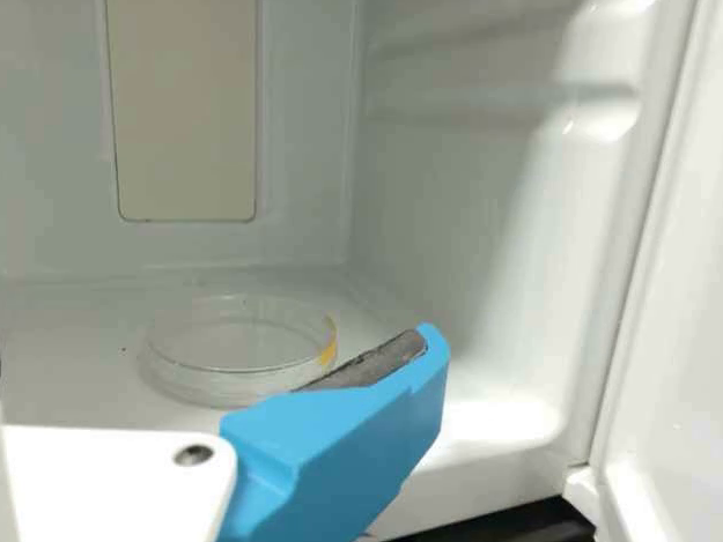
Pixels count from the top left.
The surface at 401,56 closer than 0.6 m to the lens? Yep.
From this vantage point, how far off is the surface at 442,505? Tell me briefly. Maybe 0.225 m.
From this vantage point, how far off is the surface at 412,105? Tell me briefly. Close to 0.352 m.
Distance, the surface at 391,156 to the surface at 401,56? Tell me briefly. That's roughly 0.068 m.
